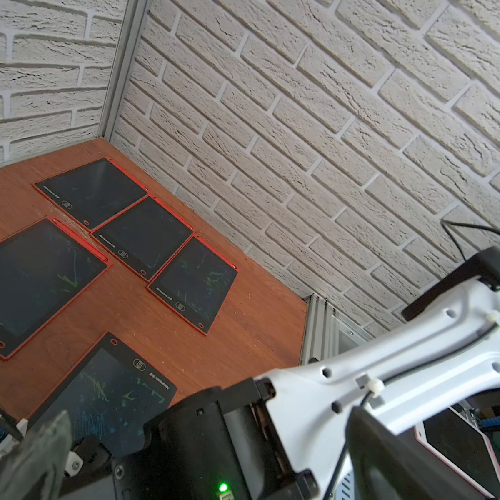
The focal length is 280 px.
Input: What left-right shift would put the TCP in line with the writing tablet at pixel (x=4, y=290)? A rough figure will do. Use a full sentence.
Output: The lateral move that lines the hand up with the writing tablet at pixel (x=4, y=290) is 295 mm left.
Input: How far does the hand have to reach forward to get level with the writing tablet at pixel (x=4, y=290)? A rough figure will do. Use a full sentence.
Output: The axial distance from the jaws to the writing tablet at pixel (x=4, y=290) is 277 mm.
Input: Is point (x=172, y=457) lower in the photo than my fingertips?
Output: Yes.
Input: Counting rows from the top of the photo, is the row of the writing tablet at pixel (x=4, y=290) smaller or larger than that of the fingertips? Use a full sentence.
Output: The row number is smaller for the writing tablet at pixel (x=4, y=290).
